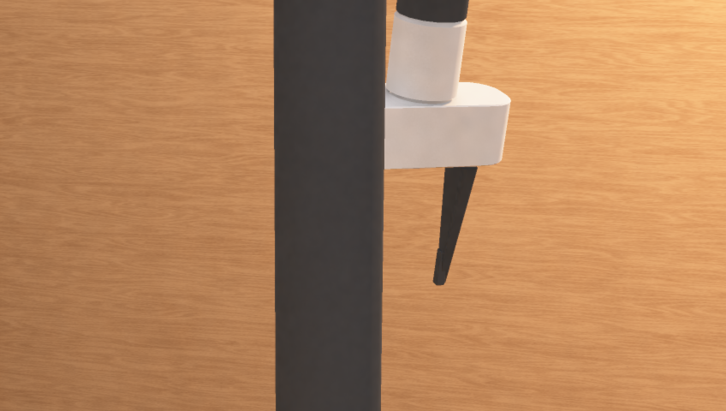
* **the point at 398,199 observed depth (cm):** 403
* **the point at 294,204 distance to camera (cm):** 61
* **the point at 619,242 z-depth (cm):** 389
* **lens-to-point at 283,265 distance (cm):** 62
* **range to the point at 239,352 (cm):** 421
